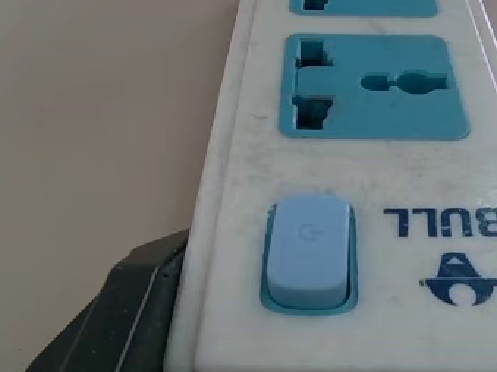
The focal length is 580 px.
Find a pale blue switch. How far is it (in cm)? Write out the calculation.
Pixel: (310, 236)
Edges: (269, 250), (348, 253)
Span in the image = √((348 - 269)² + (253 - 250)²) = 79 px
Actual span ≈ 1.1 cm
Distance from the camera = focal length · actual span / span in the image = 580 · 1.1 / 79 = 8.1 cm
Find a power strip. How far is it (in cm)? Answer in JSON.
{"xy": [381, 309], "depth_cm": 7.7}
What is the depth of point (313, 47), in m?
0.123
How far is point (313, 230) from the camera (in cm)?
8.3
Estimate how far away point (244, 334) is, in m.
0.075
